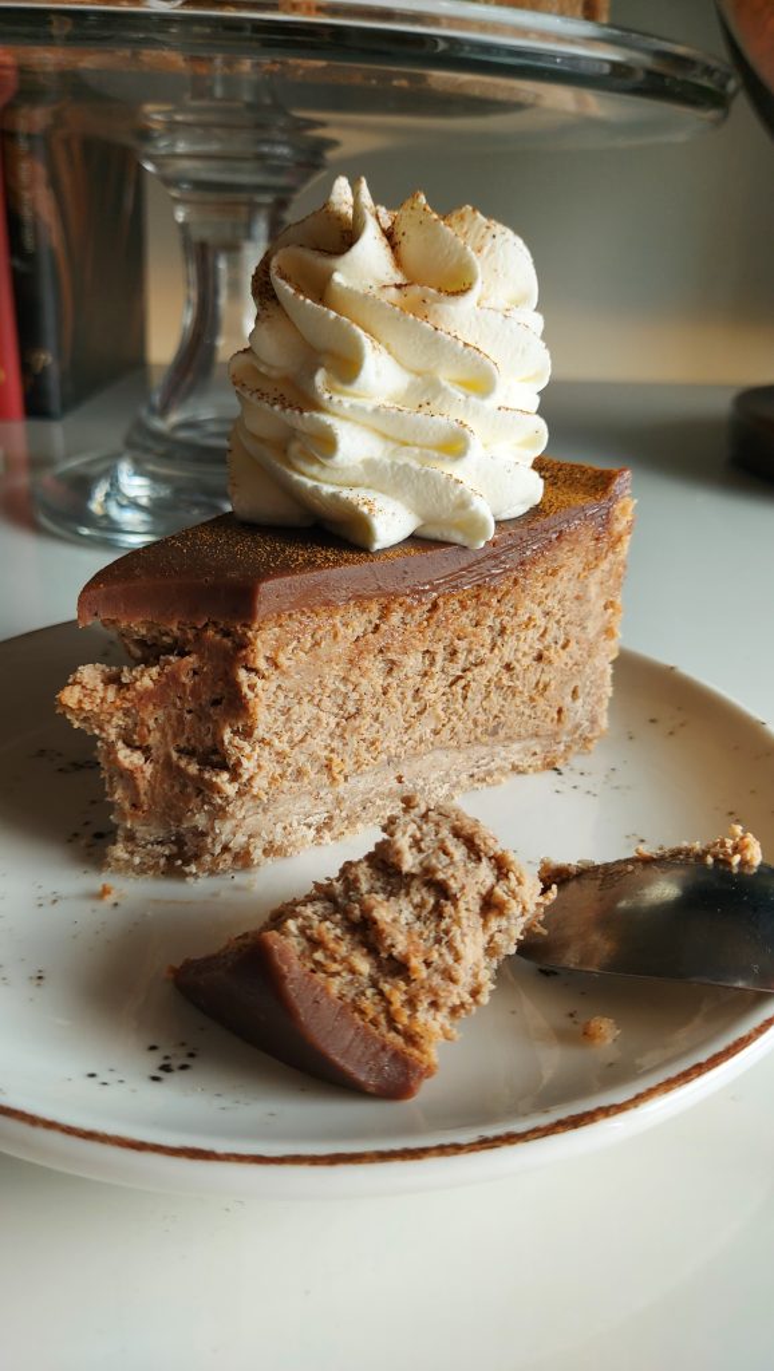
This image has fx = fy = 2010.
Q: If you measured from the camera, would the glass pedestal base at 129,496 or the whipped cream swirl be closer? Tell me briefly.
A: Going with the whipped cream swirl.
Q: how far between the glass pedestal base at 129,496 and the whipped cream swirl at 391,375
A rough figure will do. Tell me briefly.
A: Straight line: 0.21 metres.
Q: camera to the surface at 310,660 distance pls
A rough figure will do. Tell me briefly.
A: I'd estimate 0.40 metres.
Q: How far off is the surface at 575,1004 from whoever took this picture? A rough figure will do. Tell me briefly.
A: I'd say 0.35 metres.
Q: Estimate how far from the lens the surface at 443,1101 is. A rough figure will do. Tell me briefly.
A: Approximately 0.32 metres.
